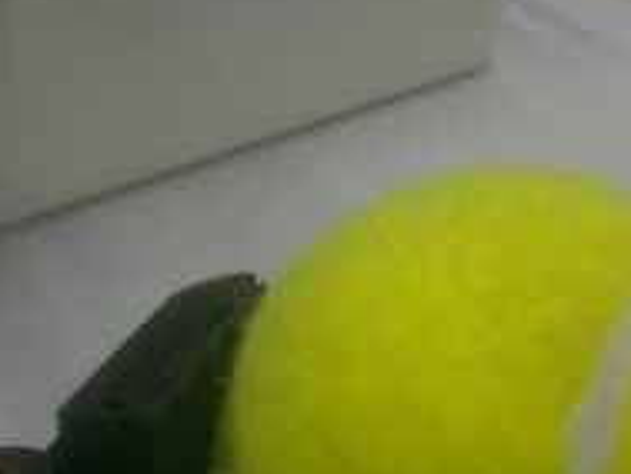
lens-to-point (141, 111) distance (mm)	300
measured distance point (55, 101) to point (505, 21) (mm)	258
point (505, 21) depth value (mm)	419
point (459, 5)/point (48, 61) closer to camera	point (48, 61)
point (41, 168) depth from viewpoint (mm)	296
point (155, 242) range from camera (mm)	297
Distance (point (48, 61), point (41, 168)) (mm)	44
